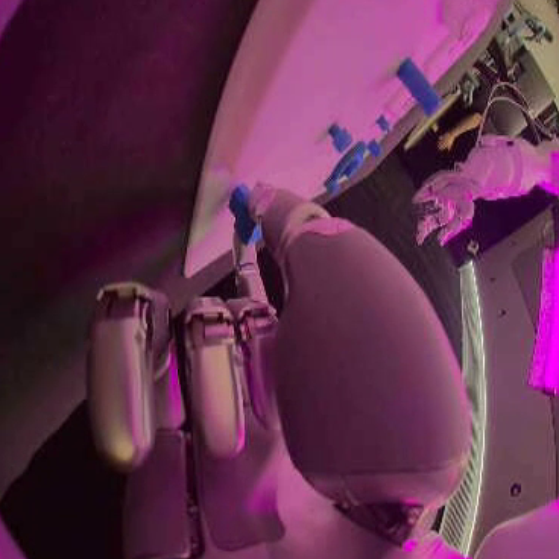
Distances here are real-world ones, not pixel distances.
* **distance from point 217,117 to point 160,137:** 2.6 centimetres
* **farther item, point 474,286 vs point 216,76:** Point 474,286
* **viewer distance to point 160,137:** 6.8 centimetres
